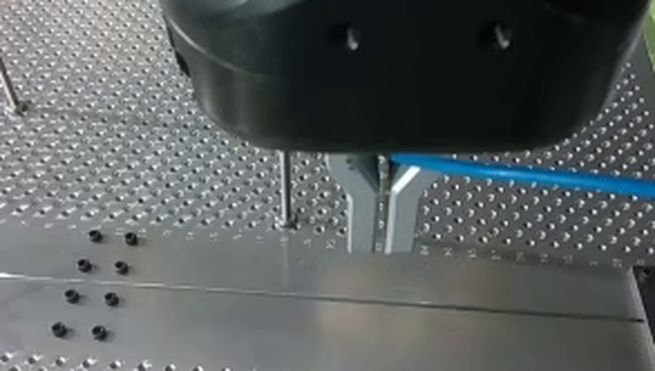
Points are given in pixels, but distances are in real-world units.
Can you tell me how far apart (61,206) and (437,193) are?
333 millimetres

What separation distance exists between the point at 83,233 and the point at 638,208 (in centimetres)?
48.4

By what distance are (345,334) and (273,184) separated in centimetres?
16.7

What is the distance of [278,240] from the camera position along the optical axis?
0.576 m

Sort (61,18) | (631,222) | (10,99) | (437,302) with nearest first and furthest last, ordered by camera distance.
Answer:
(437,302) < (631,222) < (10,99) < (61,18)

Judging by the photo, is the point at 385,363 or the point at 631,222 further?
the point at 631,222

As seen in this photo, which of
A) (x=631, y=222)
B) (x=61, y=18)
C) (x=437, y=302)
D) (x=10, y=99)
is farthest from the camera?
(x=61, y=18)

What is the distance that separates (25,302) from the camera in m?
0.527

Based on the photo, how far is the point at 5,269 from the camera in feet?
1.796

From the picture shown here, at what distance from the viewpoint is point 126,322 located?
20.37 inches

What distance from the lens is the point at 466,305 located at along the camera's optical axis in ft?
1.759

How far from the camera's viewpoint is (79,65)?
72.8 centimetres

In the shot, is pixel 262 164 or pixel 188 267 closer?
pixel 188 267

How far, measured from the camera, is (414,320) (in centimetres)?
52.5

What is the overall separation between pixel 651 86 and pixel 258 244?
0.463 metres

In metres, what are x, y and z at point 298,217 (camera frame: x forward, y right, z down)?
(0.593, -0.025, 0.028)

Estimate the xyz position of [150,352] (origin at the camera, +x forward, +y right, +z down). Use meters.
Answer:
(0.501, -0.130, 0.123)

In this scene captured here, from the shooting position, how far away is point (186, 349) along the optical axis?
503mm

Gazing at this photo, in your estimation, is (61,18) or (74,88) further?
(61,18)

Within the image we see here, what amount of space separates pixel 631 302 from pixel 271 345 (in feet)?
0.941

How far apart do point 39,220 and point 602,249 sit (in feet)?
1.578

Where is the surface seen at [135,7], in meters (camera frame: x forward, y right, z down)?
(0.805, -0.226, -0.209)

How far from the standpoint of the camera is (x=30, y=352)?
1.636ft
